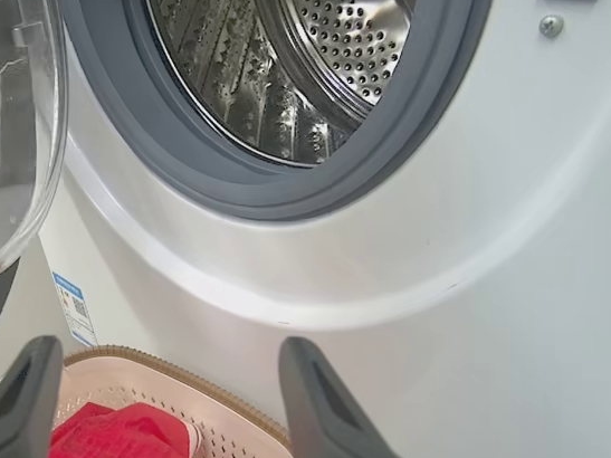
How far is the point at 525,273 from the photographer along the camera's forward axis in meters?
0.28

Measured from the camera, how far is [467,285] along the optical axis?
0.30 meters

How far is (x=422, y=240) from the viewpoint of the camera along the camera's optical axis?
1.041 ft

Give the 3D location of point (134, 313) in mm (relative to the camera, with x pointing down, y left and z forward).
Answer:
(83, 163, 518)

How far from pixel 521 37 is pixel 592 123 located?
44 mm

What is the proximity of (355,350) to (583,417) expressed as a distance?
0.12m

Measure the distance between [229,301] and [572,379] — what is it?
225 millimetres

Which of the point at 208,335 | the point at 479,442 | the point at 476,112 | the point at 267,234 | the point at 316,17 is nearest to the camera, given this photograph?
the point at 476,112

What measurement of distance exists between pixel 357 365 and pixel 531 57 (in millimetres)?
199

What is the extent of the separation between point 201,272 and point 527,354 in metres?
0.24

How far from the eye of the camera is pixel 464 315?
306 mm

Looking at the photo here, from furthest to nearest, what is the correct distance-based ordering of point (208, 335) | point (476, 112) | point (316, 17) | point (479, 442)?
point (316, 17), point (208, 335), point (479, 442), point (476, 112)

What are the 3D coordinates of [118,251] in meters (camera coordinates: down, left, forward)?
(0.020, 0.166, 0.482)

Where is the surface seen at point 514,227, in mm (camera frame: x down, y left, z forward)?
(0, -90, 278)

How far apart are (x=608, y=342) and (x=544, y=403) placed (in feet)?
0.16

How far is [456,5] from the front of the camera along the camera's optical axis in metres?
0.26

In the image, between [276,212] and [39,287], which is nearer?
[276,212]

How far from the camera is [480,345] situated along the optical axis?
30.8 cm

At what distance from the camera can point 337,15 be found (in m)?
0.65

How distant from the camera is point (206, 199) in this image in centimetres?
41.0

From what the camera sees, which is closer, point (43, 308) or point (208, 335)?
point (208, 335)

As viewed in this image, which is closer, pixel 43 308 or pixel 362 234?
pixel 362 234

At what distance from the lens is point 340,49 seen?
26.23 inches
